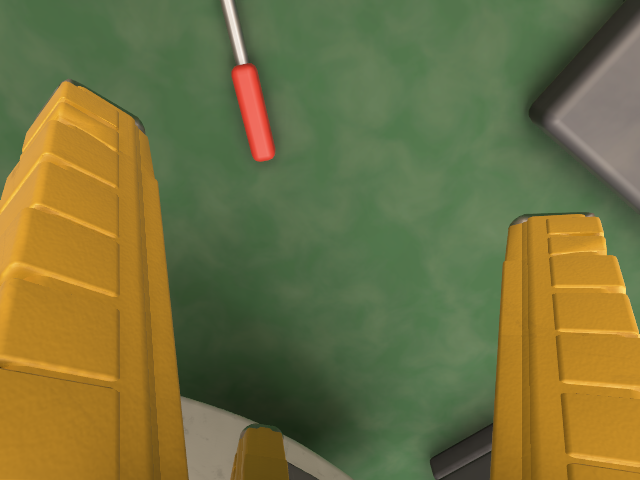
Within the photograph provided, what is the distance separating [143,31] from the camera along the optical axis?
310mm

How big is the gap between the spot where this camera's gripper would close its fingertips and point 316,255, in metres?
0.26

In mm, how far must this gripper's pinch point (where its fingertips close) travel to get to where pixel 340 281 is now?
279

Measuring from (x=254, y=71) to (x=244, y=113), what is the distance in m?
0.03

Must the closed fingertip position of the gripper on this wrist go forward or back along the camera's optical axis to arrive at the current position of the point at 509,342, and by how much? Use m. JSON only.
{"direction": "back", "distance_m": 0.049}

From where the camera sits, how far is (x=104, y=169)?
81mm

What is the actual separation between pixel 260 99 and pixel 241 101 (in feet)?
0.04

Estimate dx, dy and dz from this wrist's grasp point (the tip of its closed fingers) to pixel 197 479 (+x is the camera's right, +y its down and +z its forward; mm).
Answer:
(-69, 129, 132)

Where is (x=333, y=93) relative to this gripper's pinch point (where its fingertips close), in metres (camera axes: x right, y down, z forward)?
(0.014, -0.123, 0.199)

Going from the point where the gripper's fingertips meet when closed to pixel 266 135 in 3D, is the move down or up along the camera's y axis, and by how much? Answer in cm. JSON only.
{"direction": "up", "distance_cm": 9.0}

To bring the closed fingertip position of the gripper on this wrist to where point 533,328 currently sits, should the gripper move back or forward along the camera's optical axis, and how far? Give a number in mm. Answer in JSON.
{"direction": "back", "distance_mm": 49}

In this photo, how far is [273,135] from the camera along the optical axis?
1.139ft

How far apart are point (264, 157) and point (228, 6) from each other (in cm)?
10.2

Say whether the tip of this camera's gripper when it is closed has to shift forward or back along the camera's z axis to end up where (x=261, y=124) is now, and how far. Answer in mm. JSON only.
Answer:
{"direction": "forward", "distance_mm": 190}

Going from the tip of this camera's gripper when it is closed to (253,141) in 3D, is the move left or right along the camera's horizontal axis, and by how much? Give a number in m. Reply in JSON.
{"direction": "left", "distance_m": 0.045}

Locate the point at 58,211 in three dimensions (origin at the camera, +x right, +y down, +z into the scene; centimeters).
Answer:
(-3.8, -0.4, 6.6)

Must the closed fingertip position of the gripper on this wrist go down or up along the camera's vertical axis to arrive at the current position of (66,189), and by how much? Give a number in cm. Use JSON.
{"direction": "up", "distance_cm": 2.2}

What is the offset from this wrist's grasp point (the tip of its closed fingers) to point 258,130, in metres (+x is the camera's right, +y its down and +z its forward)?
(-0.041, -0.093, 0.192)

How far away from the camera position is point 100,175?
7.9 cm

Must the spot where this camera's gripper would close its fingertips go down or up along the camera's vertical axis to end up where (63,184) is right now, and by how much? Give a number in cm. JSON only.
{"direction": "up", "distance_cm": 2.2}
